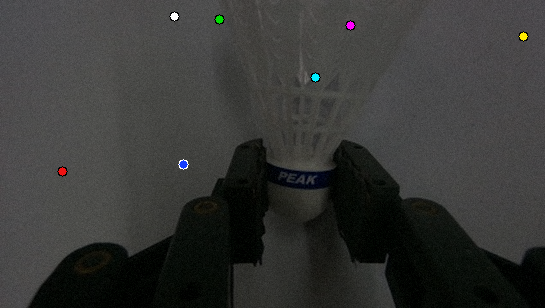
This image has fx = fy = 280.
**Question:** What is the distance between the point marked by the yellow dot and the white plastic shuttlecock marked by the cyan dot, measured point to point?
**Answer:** roughly 9.2 cm

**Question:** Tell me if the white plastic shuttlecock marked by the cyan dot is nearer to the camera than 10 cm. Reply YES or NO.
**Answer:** YES

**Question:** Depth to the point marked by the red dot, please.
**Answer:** roughly 12.9 cm

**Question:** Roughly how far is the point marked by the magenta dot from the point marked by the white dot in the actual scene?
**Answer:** roughly 9.2 cm

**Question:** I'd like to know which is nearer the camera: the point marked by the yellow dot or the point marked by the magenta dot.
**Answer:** the point marked by the magenta dot

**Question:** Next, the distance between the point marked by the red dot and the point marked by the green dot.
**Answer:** roughly 10.0 cm

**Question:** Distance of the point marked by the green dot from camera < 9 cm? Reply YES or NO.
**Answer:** NO

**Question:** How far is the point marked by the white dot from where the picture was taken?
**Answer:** roughly 12.5 cm

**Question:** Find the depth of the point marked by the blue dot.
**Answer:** roughly 12.0 cm

